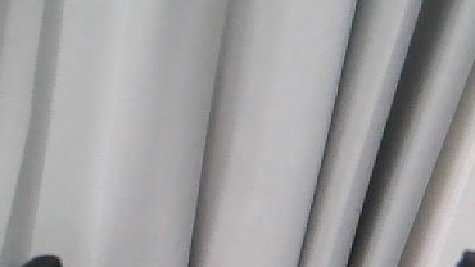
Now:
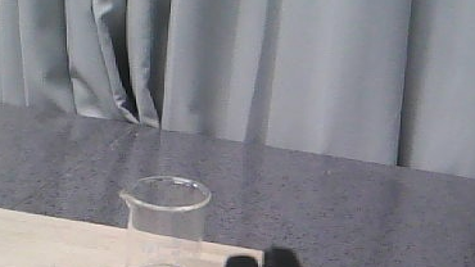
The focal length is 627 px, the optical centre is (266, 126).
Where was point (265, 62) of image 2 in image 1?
[28, 171]
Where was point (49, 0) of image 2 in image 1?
out of view
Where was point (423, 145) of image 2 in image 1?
out of view
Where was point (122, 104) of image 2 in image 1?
out of view
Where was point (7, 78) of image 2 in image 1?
out of view
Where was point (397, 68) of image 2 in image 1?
[186, 195]
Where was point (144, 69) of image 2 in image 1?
out of view
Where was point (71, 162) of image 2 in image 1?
out of view
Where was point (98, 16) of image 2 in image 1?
out of view
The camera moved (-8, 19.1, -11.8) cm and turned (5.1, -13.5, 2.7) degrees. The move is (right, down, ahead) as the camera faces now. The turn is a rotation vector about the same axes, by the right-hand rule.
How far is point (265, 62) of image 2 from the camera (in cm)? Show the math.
Match in image 1: (28, 171)
Lens distortion: small
Without the rotation = (28, 171) rotated by (-5.1, 13.5, -2.7) degrees = (188, 231)
Disparity in y = 231 − 62 = 169 px
Pixels from centre = 231 − 126 = 105 px
Depth = (focal length × move down − pixels from centre × move ahead) / disparity = (627 × 19.1 − 105 × (-11.8)) / 169 = (11975.7 − (-1239)) / 169 = 13214.7 / 169 = 78.2 cm
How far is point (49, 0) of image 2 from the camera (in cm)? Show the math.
Match in image 1: out of view, so can't triangulate
Depth by eye ≈ 77.0 cm
